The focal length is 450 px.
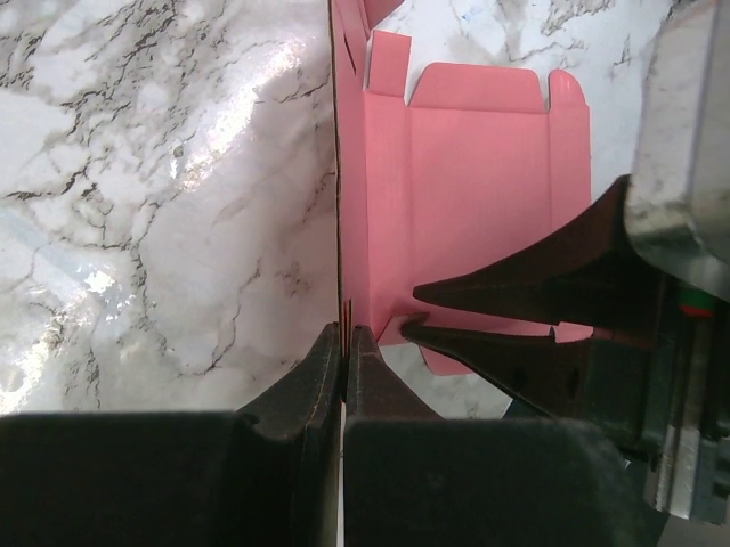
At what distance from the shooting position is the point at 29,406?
166mm

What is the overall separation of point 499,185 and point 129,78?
180 millimetres

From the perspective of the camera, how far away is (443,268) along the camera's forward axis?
0.229 m

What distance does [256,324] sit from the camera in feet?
0.651

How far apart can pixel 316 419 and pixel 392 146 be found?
174 mm

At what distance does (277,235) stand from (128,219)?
0.061 meters

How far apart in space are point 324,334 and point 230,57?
0.449 ft

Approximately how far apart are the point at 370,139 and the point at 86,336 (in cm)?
15.0

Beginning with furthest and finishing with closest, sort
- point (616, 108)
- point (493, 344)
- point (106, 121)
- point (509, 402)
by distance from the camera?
point (616, 108) > point (509, 402) > point (106, 121) > point (493, 344)

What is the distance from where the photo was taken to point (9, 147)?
0.163 meters

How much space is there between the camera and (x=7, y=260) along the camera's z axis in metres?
0.163

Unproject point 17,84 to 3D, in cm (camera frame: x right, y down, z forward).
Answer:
(-13.0, -7.2, 16.4)

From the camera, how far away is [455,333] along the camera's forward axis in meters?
0.176

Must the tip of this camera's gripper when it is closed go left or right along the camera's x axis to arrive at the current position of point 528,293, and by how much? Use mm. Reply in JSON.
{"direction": "right", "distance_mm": 60}

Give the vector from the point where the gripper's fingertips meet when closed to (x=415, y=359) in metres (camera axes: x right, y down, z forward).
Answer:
(0.031, 0.023, 0.080)

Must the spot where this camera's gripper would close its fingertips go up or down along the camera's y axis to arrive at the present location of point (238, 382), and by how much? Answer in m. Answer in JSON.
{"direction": "down", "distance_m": 0.027}

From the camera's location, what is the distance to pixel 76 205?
17.2cm

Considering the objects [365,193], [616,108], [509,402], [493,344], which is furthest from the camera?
[616,108]

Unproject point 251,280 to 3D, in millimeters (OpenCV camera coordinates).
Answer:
(-52, 1, 198)

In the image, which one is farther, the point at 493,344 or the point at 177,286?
the point at 177,286

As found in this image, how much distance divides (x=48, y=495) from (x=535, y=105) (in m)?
0.268

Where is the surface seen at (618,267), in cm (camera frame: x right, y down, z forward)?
(6.3, -0.3, 11.1)

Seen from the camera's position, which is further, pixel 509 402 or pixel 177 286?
pixel 509 402

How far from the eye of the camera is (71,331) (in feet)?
0.562

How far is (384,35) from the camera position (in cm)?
21.5

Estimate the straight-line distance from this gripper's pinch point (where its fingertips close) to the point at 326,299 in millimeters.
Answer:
64

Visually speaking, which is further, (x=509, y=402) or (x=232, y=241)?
(x=509, y=402)
